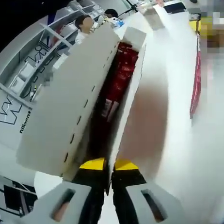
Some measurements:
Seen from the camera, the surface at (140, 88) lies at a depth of 0.232 m.
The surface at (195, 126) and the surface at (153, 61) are 0.207 m apart.
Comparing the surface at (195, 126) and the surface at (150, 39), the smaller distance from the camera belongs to the surface at (195, 126).
